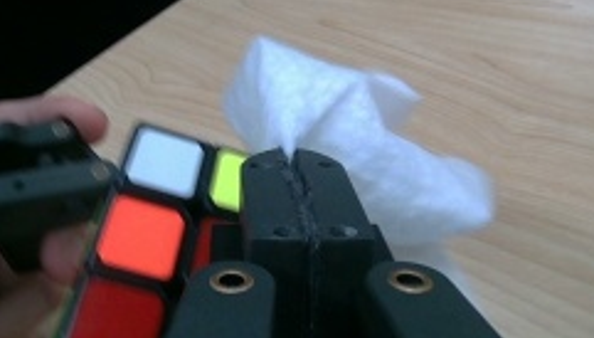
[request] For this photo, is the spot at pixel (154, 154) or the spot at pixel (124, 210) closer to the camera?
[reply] The spot at pixel (124, 210)
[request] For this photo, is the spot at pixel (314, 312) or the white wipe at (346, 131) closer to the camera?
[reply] The spot at pixel (314, 312)
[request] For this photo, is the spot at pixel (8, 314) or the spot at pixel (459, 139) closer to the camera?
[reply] The spot at pixel (8, 314)
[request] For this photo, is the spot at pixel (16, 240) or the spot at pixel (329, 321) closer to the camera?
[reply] The spot at pixel (329, 321)
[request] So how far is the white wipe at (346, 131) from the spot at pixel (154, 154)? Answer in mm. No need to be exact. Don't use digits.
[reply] Fifty-eight millimetres
